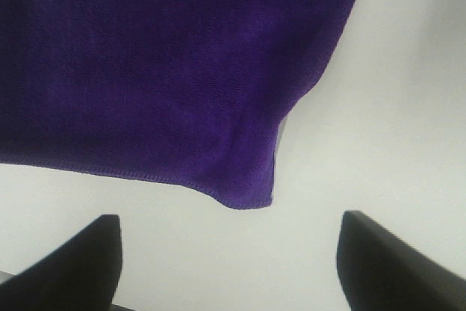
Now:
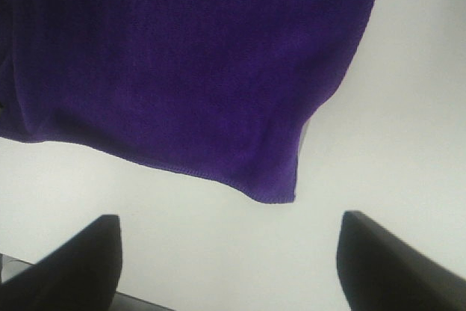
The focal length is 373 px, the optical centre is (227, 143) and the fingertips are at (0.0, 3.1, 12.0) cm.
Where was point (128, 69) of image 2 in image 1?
[68, 56]
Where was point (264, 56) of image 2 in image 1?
[231, 39]
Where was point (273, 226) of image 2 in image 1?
[249, 231]
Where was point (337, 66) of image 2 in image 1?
[320, 52]
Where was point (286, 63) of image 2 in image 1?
[258, 47]
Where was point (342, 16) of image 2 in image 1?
out of view
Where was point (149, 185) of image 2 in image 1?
[102, 193]
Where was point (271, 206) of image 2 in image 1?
[245, 212]
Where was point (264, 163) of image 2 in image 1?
[236, 166]
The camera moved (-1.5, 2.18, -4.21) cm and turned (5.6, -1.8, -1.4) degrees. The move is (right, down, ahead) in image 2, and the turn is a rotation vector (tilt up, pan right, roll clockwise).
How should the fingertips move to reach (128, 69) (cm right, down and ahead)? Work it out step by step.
Same point in image 1: (68, 56)
Lens distortion: small
Without the rotation = (68, 56) rotated by (-5.6, 1.8, 1.4) degrees = (86, 91)
Shift in x = 86 - 128 = -42 px
Pixels from centre = 86 - 227 = -141 px
Depth = (focal length × move right - pixels from centre × move ahead) / shift = (373 × (-1.5) - (-141) × (-4.21)) / (-42) = (-559.5 - 593.61) / (-42) = -1153.11 / (-42) = 27.5 cm
Right of the camera = (x - centre x) × depth / focal length = (128 - 227) × 27.5 / 373 = -7.3 cm
Down from the camera = (y - centre y) × depth / focal length = (69 - 143) × 27.5 / 373 = -5.5 cm
Offset = (right, down, depth) - fingertips = (-7.3, -5.5, 27.5) - (0.0, 3.1, 12.0) = (-7.3, -8.6, 15.5) cm
If I closed now, would that point be between the fingertips? no
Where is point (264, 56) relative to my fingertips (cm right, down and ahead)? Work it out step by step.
Same point in image 1: (231, 39)
Lens distortion: small
Without the rotation = (231, 39) rotated by (-5.6, 1.8, 1.4) degrees = (245, 78)
Shift in y = 78 - 56 = 22 px
Pixels from centre = 78 - 143 = -65 px
Depth = (focal length × move down - pixels from centre × move ahead) / shift = (373 × 2.18 - (-65) × (-4.21)) / 22 = (813.14 - 273.65) / 22 = 539.49 / 22 = 24.5 cm
Right of the camera = (x - centre x) × depth / focal length = (264 - 227) × 24.5 / 373 = 2.4 cm
Down from the camera = (y - centre y) × depth / focal length = (56 - 143) × 24.5 / 373 = -5.7 cm
Offset = (right, down, depth) - fingertips = (2.4, -5.7, 24.5) - (0.0, 3.1, 12.0) = (2.4, -8.8, 12.5) cm
If I closed now, would that point be between the fingertips? no
